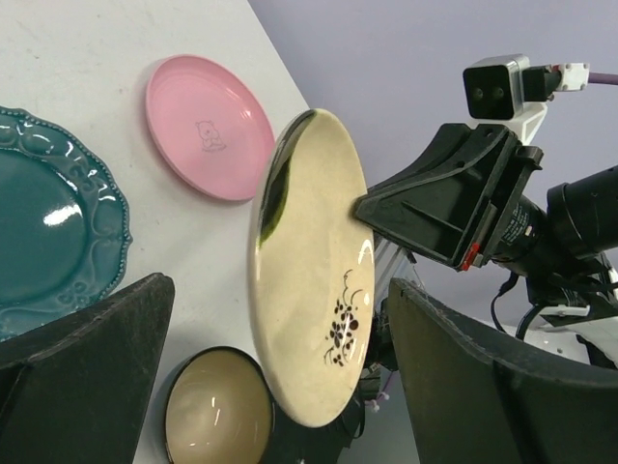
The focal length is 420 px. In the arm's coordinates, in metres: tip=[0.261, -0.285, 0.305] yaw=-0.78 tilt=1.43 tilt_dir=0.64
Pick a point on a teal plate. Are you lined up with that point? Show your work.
Teal plate: at (9, 239)
Where the gripper would land if lowered straight down: (263, 289)
Error right in the image ~ -0.043 m
Error up in the image ~ 0.100 m
Image right, in the arm's axes = (cos(yaw), sin(yaw)) = (cos(-0.78), sin(-0.78)) = (0.711, -0.703)
Image up, in the arm's axes = (-sin(yaw), cos(yaw)) = (0.703, 0.711)
Move = error right * image right + error up * image up = -0.043 * (0.711, -0.703) + 0.100 * (0.703, 0.711) = (0.040, 0.101) m
Target = tip + move = (0.261, -0.285) + (0.040, 0.101) = (0.301, -0.184) m
Length of the move = sqrt(0.040**2 + 0.101**2) = 0.109 m
Lined up (within 0.02 m)? 0.109 >= 0.02, so no
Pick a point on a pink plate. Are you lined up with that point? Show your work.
Pink plate: at (210, 130)
Where the gripper would land if lowered straight down: (263, 289)
Error right in the image ~ 0.130 m (as if seen from straight overhead; perspective puts the point's pixel left of the landing spot)
Error up in the image ~ 0.324 m
Image right, in the arm's axes = (cos(yaw), sin(yaw)) = (cos(-0.78), sin(-0.78)) = (0.711, -0.703)
Image up, in the arm's axes = (-sin(yaw), cos(yaw)) = (0.703, 0.711)
Move = error right * image right + error up * image up = 0.130 * (0.711, -0.703) + 0.324 * (0.703, 0.711) = (0.320, 0.139) m
Target = tip + move = (0.261, -0.285) + (0.320, 0.139) = (0.581, -0.146) m
Length of the move = sqrt(0.320**2 + 0.139**2) = 0.349 m
Lined up (within 0.02 m)? 0.349 >= 0.02, so no
